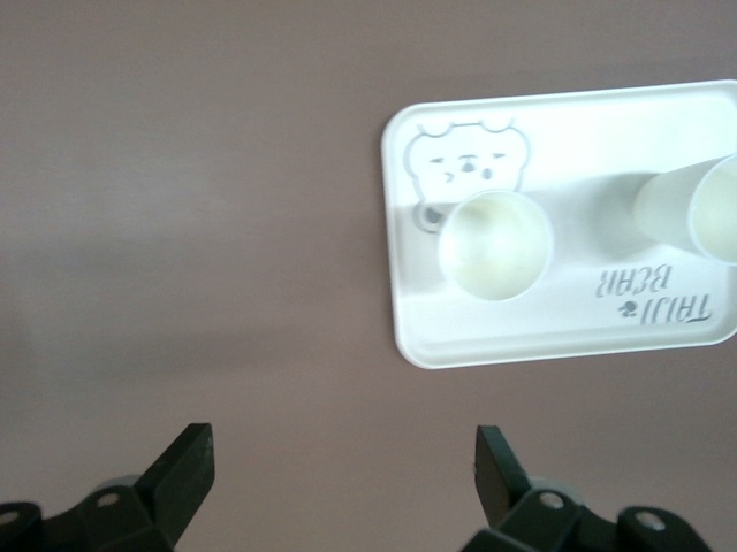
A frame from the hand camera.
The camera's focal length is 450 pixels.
| depth reading for the surface at x=402, y=462 | 419 millimetres |
| spatial distance the surface at x=402, y=462 to the surface at x=286, y=52 | 373 millimetres |
| lens-to-surface at x=673, y=58 distance | 358 millimetres |
| distance camera to the surface at x=286, y=52 | 354 millimetres |
| estimated depth of the surface at x=690, y=457 | 423 millimetres |
| distance the surface at x=177, y=30 to the surface at x=80, y=252 | 201 millimetres |
